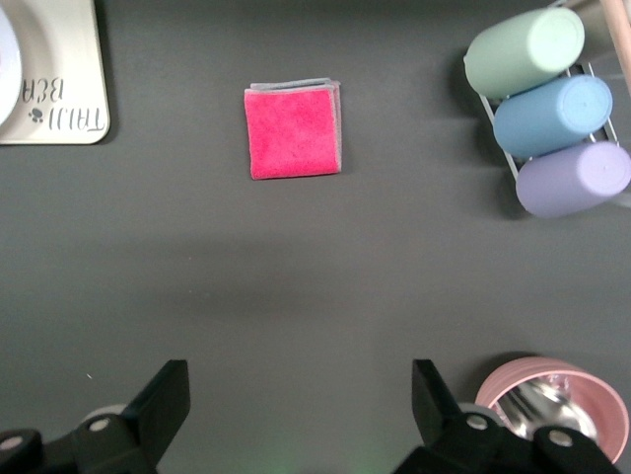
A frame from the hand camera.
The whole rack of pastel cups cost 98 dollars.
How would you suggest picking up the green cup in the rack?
Grip it gently around its sides and lift it clear of the rack without knocking the cups beside it.

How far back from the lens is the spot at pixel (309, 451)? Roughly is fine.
64 centimetres

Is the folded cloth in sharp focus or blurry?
Fairly sharp

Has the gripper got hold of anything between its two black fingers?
No, the space between its fingers is empty.

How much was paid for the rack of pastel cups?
The rack of pastel cups cost 98 dollars.

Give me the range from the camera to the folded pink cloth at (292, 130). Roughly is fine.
50 centimetres

